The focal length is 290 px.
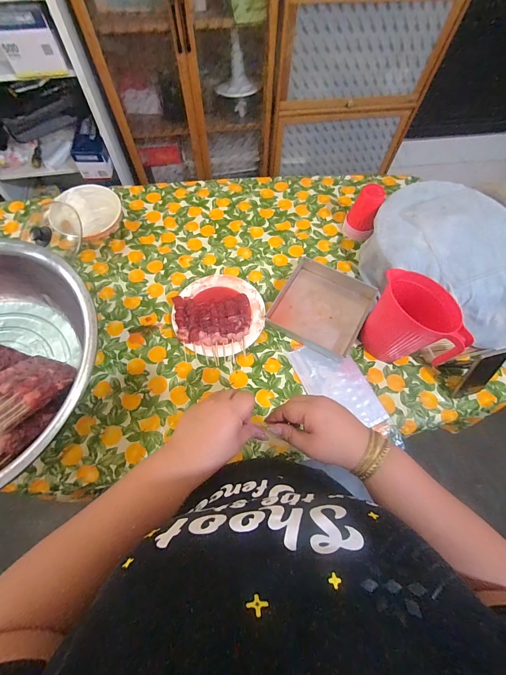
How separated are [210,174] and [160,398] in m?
1.05

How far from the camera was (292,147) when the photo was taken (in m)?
1.22

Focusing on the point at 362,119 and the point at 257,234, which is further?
the point at 362,119

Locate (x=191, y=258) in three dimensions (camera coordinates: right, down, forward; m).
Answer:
(-0.190, -0.243, 0.886)

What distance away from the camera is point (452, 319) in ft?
1.90

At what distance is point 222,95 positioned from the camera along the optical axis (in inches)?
41.91

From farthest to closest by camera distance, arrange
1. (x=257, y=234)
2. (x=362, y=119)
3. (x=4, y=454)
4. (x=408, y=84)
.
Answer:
1. (x=362, y=119)
2. (x=408, y=84)
3. (x=257, y=234)
4. (x=4, y=454)

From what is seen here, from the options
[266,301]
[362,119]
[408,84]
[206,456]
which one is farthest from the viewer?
[362,119]

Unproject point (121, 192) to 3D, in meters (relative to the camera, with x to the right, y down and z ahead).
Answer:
(-0.442, -0.488, 0.968)

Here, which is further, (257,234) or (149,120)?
(149,120)

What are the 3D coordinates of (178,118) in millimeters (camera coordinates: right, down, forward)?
(-299, -879, 1157)

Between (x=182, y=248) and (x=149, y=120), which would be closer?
(x=182, y=248)

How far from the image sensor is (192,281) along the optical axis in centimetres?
86.3

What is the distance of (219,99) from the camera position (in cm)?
108.1

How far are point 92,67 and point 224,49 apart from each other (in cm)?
42.6

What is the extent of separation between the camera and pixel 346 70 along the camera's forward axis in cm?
101.7

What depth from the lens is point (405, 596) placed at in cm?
18.3

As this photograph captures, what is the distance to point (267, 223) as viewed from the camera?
94.9cm

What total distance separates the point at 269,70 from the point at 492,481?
6.296 ft

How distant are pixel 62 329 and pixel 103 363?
151mm

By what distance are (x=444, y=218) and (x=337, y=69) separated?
2.340 feet

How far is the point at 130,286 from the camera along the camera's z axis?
0.84 meters

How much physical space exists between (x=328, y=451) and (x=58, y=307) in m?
0.77
